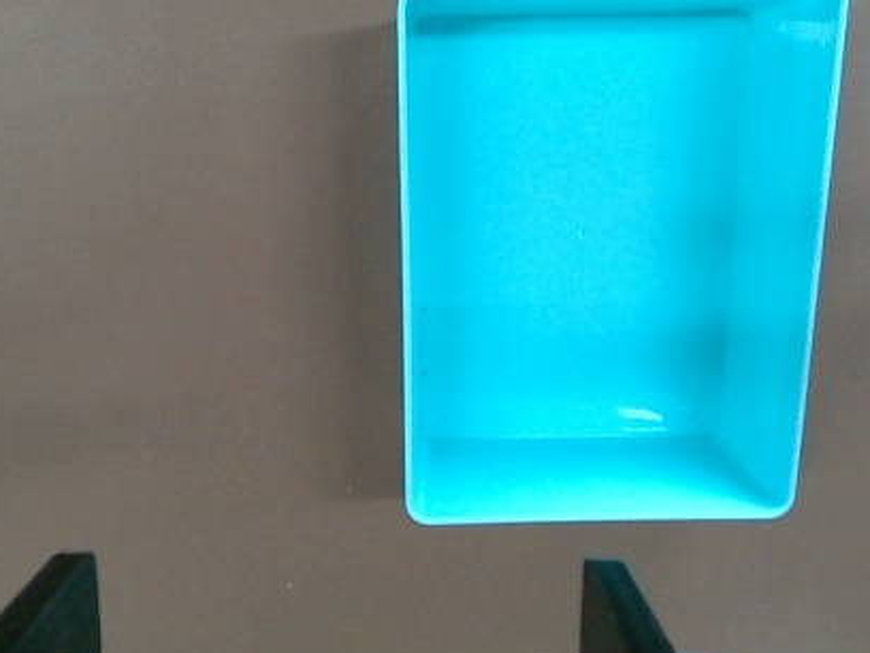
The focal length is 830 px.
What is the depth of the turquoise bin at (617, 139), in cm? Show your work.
Real size ≈ 25.8 cm
Edge pixels: (403, 251), (821, 246)
Size in the image = √((821 - 403)² + (251 - 246)²) = 418 px
Depth = focal length · real size / size in the image = 830 · 25.8 / 418 = 51.2 cm
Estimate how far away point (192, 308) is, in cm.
58.0
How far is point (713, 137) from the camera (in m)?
0.548
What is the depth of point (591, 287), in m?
0.573
